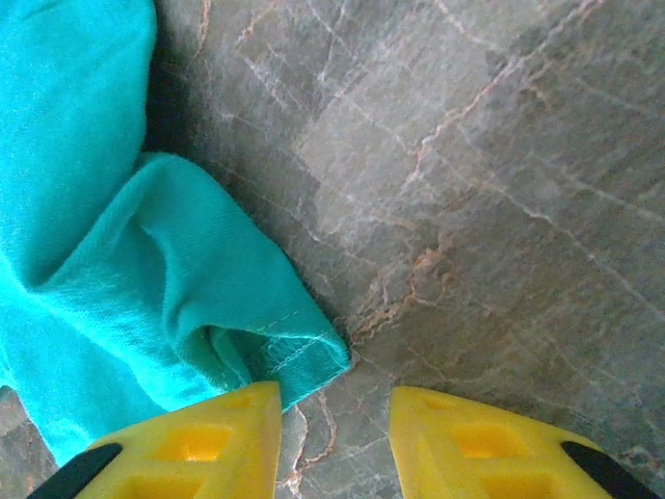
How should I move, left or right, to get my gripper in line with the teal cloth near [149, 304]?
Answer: Relative to my fingers, the teal cloth near [149, 304] is on my left.
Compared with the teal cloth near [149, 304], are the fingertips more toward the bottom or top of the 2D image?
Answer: The fingertips are closer to the bottom edge than the teal cloth near [149, 304].
